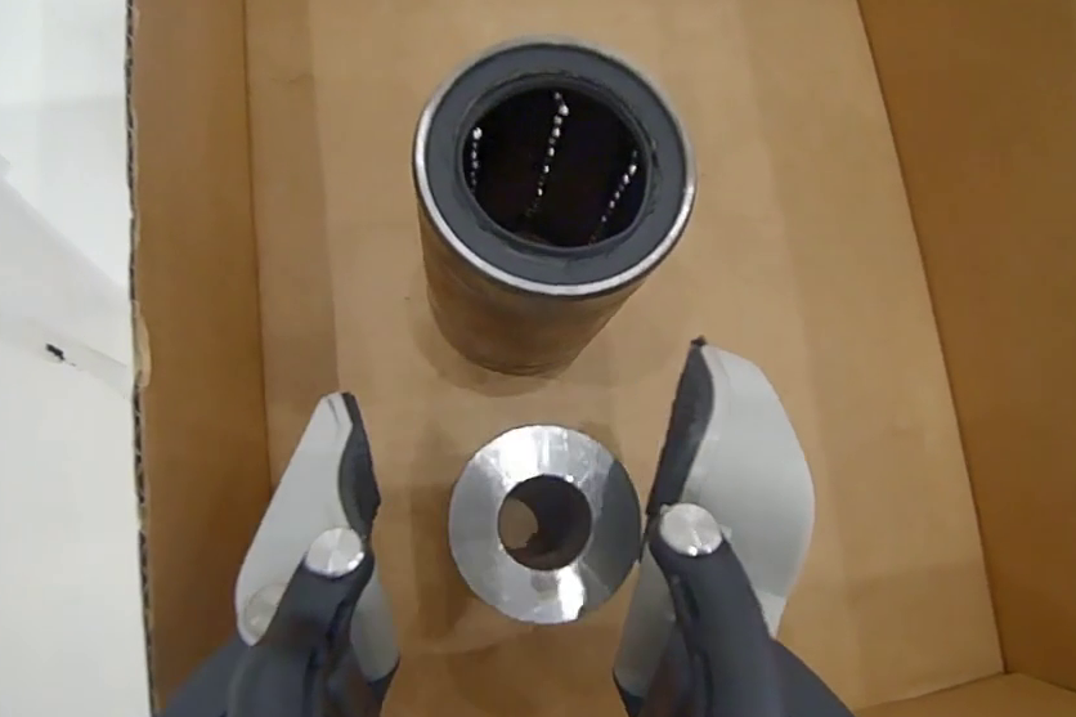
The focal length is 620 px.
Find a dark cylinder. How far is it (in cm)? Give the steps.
Pixel: (520, 318)
Edge pixels: (427, 104), (634, 290)
Span in the image = √((634 - 427)² + (290 - 104)²) = 278 px
Real span ≈ 4.9 cm
Distance from the camera = focal length × real span / span in the image = 620 × 4.9 / 278 = 10.9 cm
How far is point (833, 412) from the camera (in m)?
0.179
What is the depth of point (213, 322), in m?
0.131
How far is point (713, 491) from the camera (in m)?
0.096
